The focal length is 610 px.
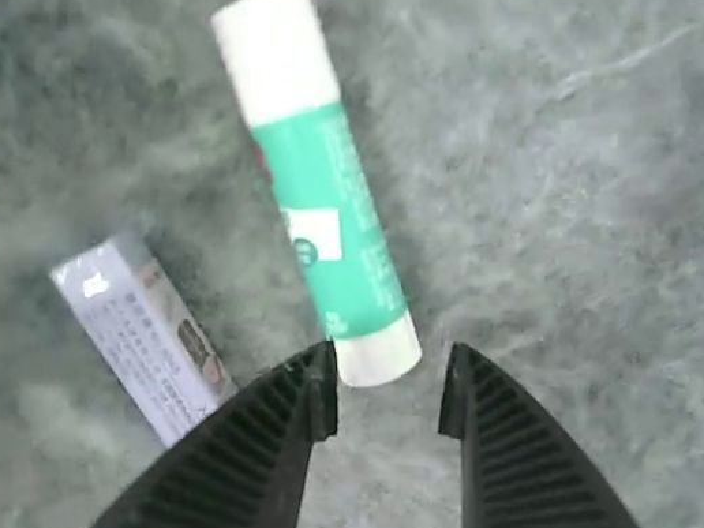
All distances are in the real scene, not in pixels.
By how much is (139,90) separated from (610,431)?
14.3cm

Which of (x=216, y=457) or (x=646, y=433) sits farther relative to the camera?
(x=646, y=433)

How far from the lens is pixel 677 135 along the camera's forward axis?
14.3 cm

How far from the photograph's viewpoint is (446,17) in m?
0.135

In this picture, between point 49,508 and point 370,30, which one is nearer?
point 370,30

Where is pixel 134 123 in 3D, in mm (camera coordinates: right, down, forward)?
(-47, -31, 139)

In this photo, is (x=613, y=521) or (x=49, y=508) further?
(x=49, y=508)

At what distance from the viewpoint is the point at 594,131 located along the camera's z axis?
0.142 meters

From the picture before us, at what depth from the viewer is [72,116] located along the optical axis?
0.138 metres

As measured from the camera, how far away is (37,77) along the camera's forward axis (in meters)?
0.136

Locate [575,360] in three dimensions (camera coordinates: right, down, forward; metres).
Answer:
(0.057, 0.025, 0.155)

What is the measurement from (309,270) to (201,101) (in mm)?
44

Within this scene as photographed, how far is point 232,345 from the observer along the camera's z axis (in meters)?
0.152

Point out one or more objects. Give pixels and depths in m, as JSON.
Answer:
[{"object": "glue stick", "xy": [326, 198], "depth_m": 0.127}, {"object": "small flat box", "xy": [149, 333], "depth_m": 0.135}]

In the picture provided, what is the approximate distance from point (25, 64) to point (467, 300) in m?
0.111

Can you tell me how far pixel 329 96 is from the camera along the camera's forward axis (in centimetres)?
12.5

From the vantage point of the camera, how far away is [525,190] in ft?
0.474
